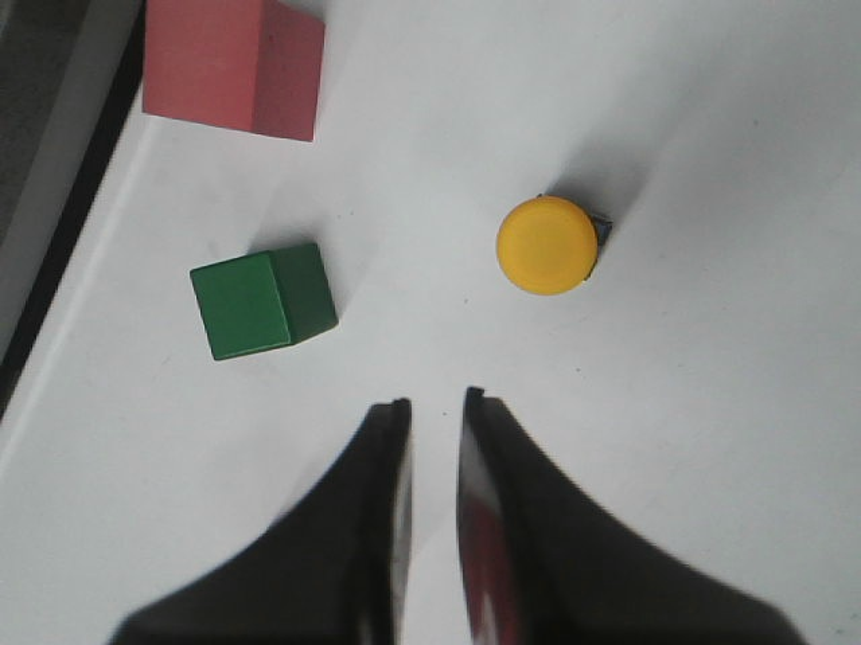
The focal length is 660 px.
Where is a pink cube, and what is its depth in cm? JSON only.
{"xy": [232, 63], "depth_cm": 28.6}
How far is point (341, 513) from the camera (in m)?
0.076
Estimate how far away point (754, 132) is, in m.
0.280
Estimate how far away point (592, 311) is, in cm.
31.5
